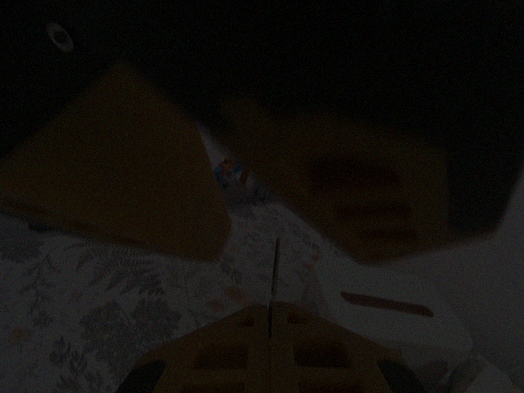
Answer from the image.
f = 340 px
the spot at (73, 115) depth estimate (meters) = 0.07
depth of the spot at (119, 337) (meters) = 0.36
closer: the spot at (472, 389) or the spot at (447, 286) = spot at (472, 389)
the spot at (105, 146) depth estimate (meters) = 0.07
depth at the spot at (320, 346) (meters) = 0.07
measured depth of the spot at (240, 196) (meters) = 0.79
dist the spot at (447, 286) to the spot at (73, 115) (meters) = 0.64
